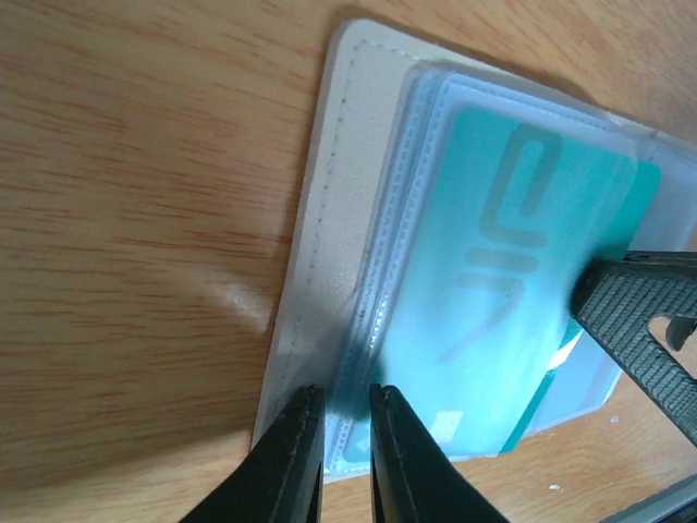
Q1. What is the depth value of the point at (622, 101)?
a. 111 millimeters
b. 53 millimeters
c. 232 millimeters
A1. a

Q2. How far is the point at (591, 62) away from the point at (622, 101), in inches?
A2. 0.8 inches

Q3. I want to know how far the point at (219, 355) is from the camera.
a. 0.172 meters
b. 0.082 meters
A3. b

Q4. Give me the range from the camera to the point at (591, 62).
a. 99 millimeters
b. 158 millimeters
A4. a

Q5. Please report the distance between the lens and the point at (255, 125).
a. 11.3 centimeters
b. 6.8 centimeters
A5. b

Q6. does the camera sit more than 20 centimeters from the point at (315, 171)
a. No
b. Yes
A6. a

